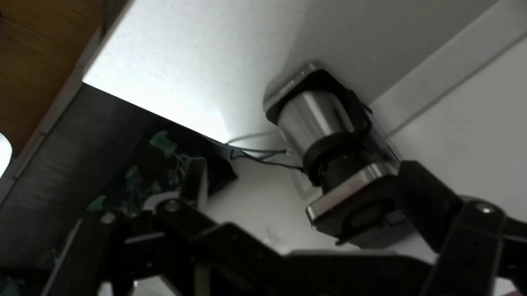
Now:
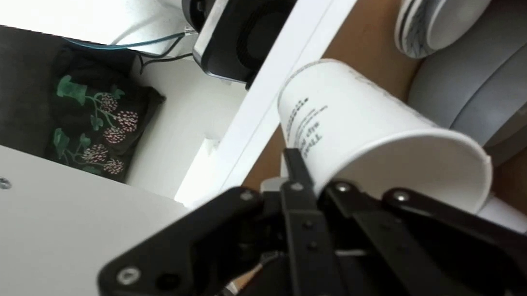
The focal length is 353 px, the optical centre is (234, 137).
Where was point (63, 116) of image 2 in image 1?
[145, 159]
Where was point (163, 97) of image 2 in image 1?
[236, 176]
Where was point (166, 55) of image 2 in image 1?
[260, 159]
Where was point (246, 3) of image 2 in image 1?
[366, 196]
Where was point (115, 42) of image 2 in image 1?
[228, 142]
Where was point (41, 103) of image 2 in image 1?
[132, 142]
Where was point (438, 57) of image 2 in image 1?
out of view
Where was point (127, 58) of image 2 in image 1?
hidden
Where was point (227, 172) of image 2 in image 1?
out of view
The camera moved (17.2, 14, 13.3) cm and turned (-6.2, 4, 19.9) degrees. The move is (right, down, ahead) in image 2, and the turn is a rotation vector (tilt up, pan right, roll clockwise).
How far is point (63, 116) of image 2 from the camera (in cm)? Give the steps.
Match in image 1: (145, 159)
Lens distortion: small
Without the rotation = (145, 159) rotated by (6.2, -4, -19.9) degrees = (126, 155)
Disparity in x = 126 - 63 = 63 px
Pixels from centre = 126 - 234 = -108 px
Depth = (focal length * move right - pixels from centre * move ahead) / disparity = (353 * 17.2 - (-108) * 13.3) / 63 = (6071.6 - (-1436.4)) / 63 = 7508 / 63 = 119.2 cm
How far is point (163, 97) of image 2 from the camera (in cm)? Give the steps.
Match in image 1: (236, 176)
Lens distortion: small
Without the rotation = (236, 176) rotated by (6.2, -4, -19.9) degrees = (218, 140)
Disparity in x = 218 - 163 = 55 px
Pixels from centre = 218 - 234 = -16 px
Depth = (focal length * move right - pixels from centre * move ahead) / disparity = (353 * 17.2 - (-16) * 13.3) / 55 = (6071.6 - (-212.8)) / 55 = 6284.4 / 55 = 114.3 cm
